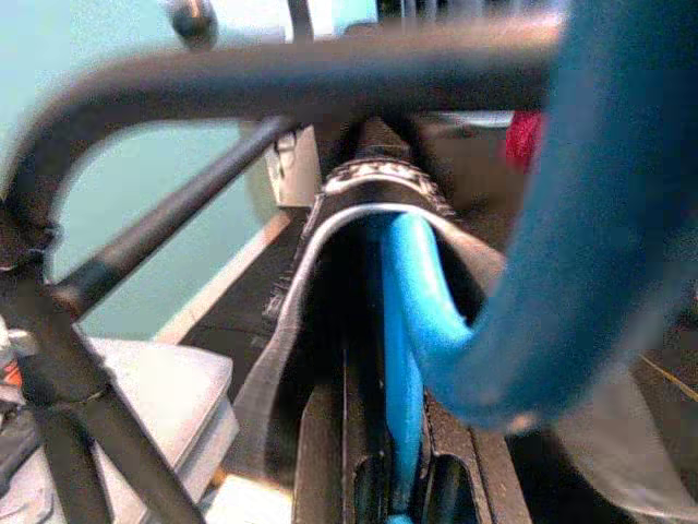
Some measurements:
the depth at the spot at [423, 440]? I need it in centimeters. Maybe 6.6 centimeters.
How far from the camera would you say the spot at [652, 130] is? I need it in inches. I'd estimate 1.9 inches.
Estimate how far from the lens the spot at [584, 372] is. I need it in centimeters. Maybe 5.5 centimeters.
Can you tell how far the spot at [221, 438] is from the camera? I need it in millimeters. 859 millimeters or so.
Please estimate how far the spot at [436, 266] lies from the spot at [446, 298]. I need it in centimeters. Roughly 0.5 centimeters in a straight line.
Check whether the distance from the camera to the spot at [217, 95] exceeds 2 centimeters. yes
